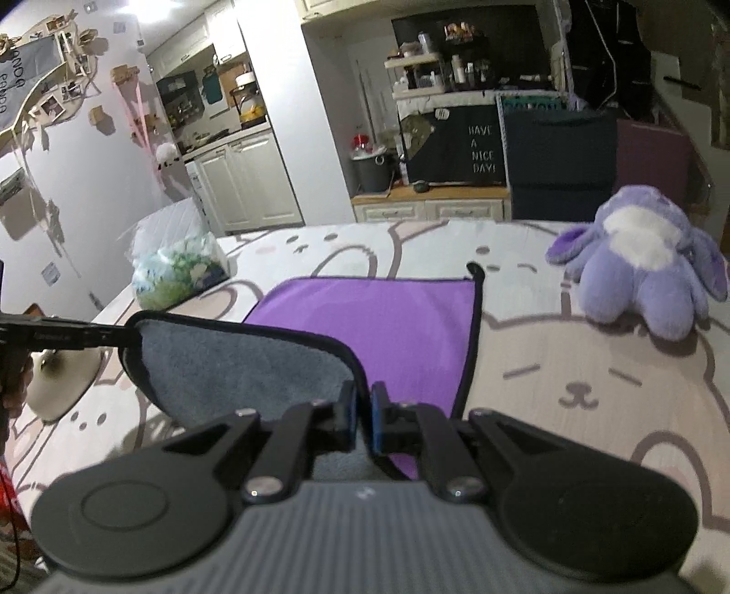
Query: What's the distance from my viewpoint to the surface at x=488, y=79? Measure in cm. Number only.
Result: 146.6
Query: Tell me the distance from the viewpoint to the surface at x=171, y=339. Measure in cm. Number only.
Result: 22.7
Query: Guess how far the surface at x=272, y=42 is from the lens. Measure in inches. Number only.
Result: 61.2
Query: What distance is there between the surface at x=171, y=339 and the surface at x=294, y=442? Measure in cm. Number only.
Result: 20.2
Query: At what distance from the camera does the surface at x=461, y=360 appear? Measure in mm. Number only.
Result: 291
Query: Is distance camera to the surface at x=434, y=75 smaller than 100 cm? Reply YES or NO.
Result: NO.
